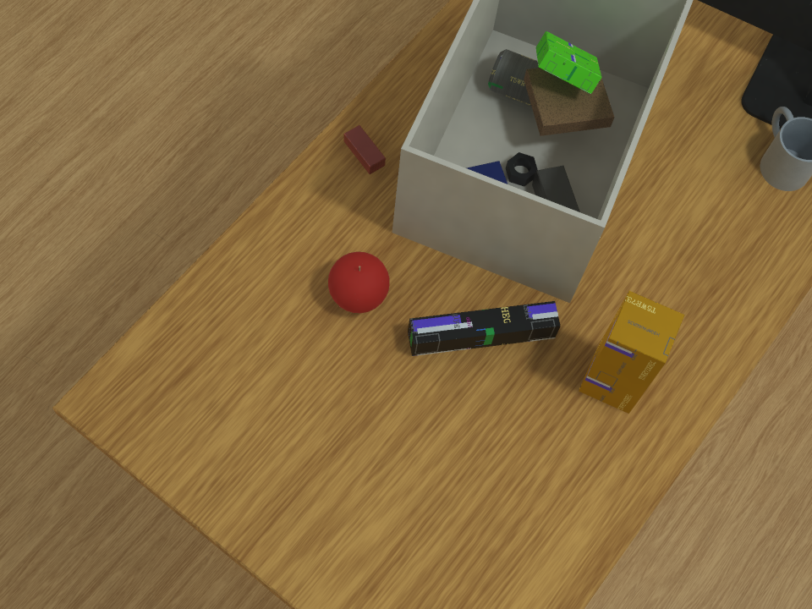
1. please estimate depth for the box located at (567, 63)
about 1.57 m
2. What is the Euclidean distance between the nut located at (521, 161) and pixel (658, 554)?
about 0.98 m
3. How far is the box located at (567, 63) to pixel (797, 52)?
about 0.43 m
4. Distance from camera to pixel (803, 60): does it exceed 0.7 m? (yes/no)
yes
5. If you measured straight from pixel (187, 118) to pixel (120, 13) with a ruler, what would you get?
about 0.33 m
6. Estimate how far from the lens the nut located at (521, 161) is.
about 1.67 m
